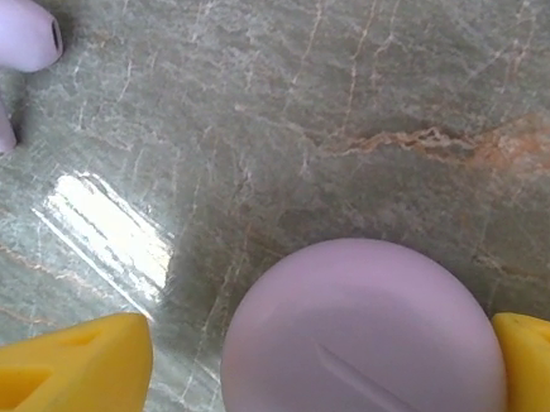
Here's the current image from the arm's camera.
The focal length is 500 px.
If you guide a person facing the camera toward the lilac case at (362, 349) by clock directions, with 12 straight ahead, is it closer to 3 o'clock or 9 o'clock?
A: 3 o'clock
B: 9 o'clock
B

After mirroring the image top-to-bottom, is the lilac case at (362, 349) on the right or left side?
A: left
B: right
B

